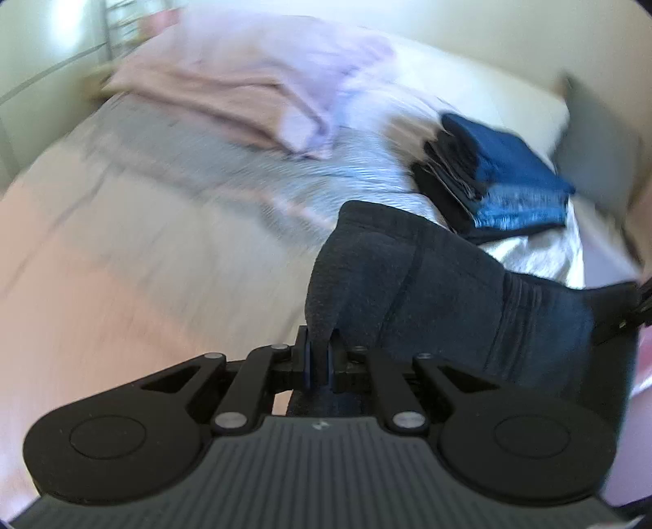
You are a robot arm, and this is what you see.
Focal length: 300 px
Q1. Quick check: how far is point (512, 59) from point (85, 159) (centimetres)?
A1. Approx. 122.7 cm

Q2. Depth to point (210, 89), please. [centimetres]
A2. Approx. 53.4 cm

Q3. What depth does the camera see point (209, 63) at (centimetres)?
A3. Approx. 52.6 cm

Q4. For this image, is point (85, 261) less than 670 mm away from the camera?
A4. Yes

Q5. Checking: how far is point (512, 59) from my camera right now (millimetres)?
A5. Approx. 635 mm

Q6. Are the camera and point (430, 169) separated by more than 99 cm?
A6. No

